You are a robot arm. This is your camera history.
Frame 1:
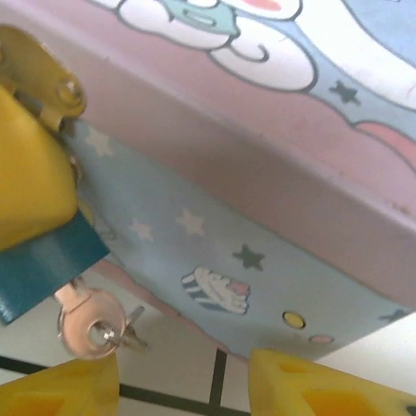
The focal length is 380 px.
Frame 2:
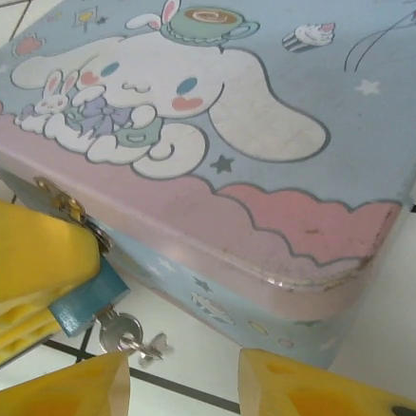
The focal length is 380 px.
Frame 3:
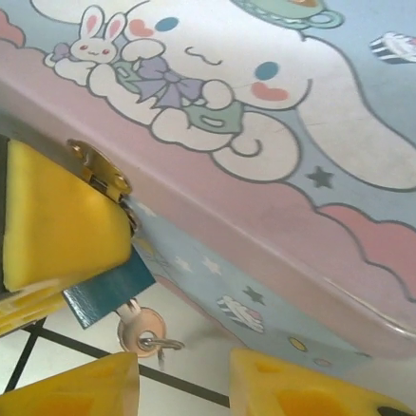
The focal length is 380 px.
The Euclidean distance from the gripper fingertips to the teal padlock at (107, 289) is 30mm.
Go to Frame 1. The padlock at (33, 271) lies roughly 47mm from the fingertips.
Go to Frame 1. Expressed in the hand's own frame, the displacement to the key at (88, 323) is 20mm left, 20mm up and 6mm back.
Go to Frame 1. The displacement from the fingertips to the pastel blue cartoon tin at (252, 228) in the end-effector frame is 12mm right, 42mm up and 5mm back.
